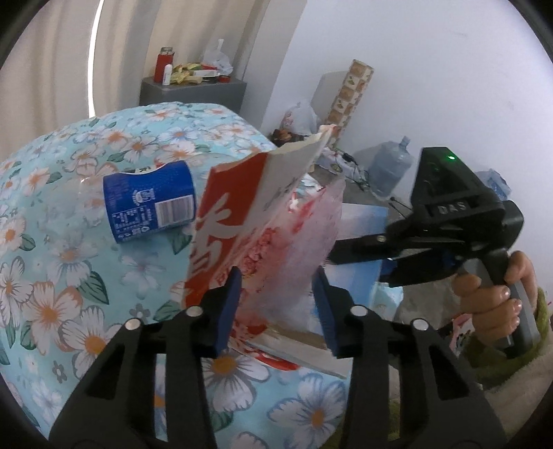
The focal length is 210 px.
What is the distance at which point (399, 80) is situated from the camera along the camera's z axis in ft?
3.606

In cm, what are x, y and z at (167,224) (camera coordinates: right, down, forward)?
(-9.5, 0.4, 16.7)

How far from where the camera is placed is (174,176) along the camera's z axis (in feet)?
0.524

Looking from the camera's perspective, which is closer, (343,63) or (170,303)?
(170,303)

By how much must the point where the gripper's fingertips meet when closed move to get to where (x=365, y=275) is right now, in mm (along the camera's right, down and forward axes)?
(65, 5, 12)

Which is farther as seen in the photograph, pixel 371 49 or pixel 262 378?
pixel 371 49

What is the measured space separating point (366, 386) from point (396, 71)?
5.678 feet

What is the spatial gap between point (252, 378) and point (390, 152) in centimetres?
148.3

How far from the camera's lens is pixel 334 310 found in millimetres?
78

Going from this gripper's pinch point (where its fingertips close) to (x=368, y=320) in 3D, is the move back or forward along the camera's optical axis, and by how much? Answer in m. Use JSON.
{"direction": "back", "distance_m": 0.062}

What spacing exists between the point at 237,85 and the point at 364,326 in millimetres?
1269

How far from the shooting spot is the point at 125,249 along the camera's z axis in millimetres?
157

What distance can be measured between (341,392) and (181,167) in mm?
239

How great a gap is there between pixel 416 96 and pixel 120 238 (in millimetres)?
1715

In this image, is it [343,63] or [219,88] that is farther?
[343,63]

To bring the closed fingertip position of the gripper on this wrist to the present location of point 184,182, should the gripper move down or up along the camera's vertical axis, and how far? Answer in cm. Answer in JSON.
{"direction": "up", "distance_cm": 6.6}

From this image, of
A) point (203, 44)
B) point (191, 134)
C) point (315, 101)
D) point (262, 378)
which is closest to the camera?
point (262, 378)

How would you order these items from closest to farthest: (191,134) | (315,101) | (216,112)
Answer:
(191,134) < (216,112) < (315,101)

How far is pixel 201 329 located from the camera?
0.068 m

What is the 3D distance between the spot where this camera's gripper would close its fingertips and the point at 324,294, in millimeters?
46

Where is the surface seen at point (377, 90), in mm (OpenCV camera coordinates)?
(737, -954, 1233)

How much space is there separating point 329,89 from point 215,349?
5.992ft

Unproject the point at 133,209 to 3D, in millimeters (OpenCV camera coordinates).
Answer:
(-111, -8, 137)

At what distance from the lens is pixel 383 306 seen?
0.216 meters

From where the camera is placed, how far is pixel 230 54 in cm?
111.5

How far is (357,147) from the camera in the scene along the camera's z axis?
1.546 meters

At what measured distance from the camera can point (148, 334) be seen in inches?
2.52
